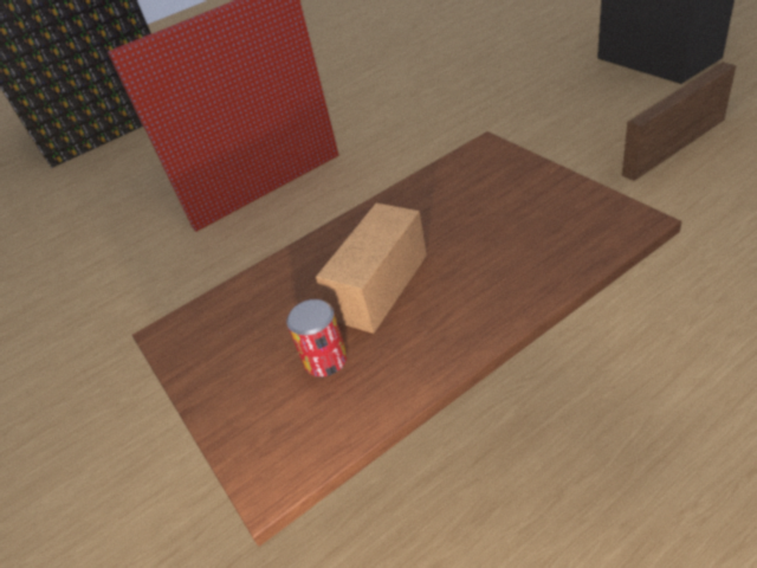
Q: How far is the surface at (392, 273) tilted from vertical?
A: 0 degrees
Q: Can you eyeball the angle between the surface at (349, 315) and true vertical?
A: 0 degrees
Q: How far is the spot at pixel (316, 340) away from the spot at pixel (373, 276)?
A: 15 cm
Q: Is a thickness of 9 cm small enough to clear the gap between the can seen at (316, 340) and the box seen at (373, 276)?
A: nope
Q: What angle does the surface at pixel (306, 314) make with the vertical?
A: 90 degrees
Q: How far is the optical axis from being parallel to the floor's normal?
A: 48 degrees
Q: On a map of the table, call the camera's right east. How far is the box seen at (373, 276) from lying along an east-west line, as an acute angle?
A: 61 degrees
